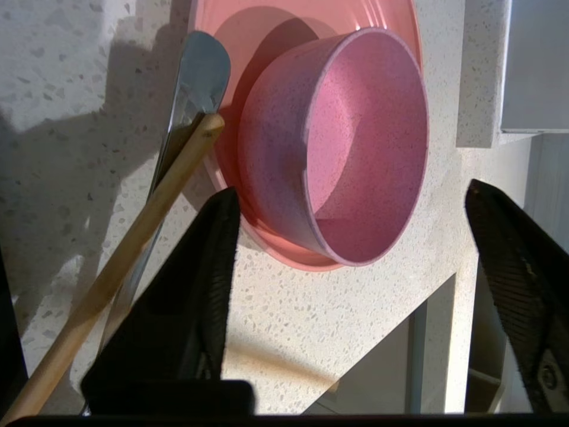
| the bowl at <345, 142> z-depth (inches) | 9 |
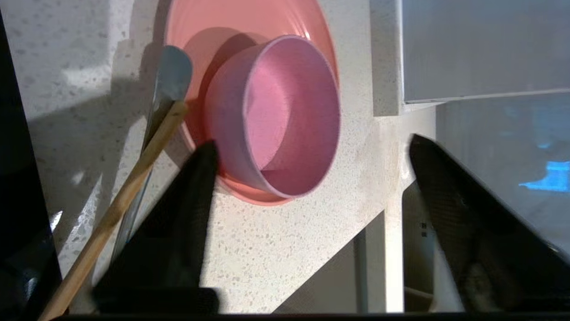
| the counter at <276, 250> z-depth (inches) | 11 |
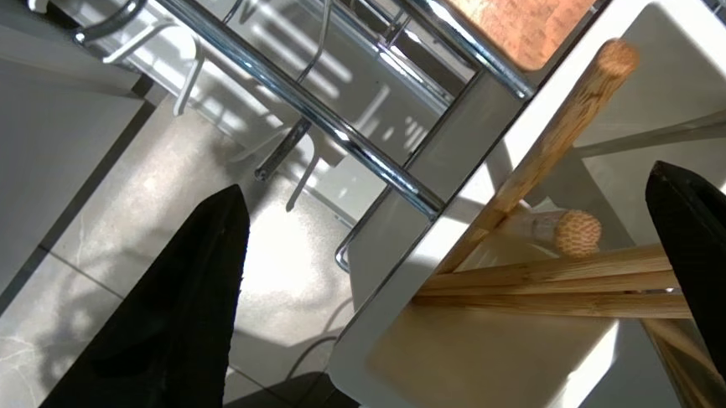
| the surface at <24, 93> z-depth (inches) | 15 |
